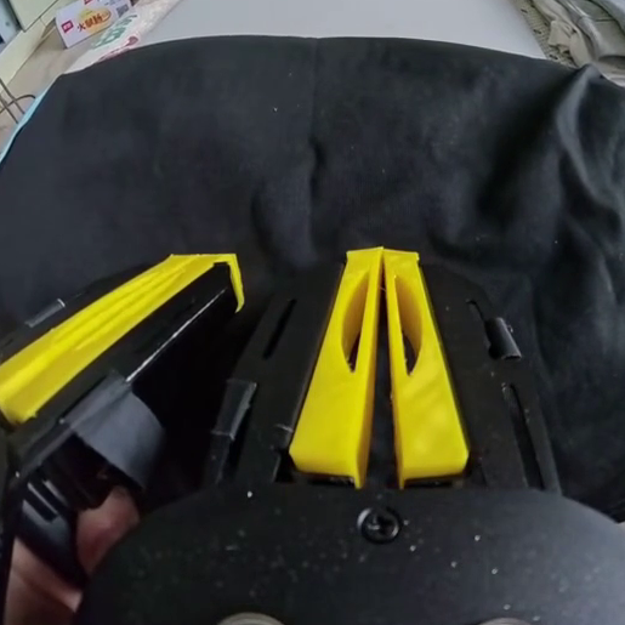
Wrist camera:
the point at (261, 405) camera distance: 2.9 inches
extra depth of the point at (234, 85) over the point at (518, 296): 2.4 inches
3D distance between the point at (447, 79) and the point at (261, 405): 10.5 inches
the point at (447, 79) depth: 8.3 inches
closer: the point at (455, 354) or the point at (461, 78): The point at (455, 354)
